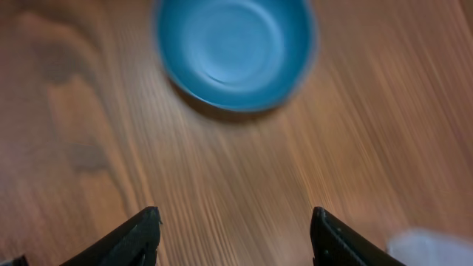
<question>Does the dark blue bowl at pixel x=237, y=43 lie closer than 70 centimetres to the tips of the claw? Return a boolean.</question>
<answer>True</answer>
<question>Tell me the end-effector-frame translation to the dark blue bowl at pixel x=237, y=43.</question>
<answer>0.1 centimetres right; 3.7 centimetres up; 29.1 centimetres forward</answer>
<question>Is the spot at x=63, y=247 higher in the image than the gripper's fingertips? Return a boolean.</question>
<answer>False</answer>
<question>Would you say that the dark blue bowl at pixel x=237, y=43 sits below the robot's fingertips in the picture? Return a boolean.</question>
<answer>False</answer>
